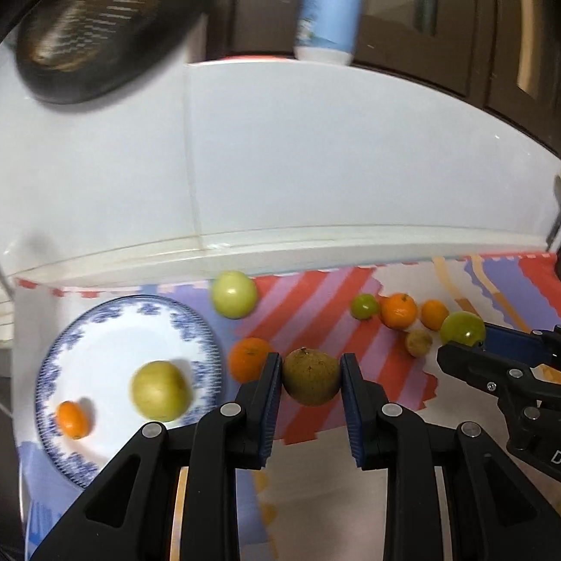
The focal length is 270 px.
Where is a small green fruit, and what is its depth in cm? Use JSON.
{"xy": [365, 306], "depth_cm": 27.0}
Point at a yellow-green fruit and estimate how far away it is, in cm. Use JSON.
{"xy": [160, 390], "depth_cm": 15.6}
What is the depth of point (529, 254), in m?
0.422
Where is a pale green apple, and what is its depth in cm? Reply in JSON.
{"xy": [234, 294], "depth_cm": 24.7}
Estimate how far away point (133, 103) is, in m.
0.151
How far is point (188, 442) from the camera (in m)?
0.067
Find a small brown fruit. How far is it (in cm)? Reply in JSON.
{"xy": [418, 342], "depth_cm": 23.6}
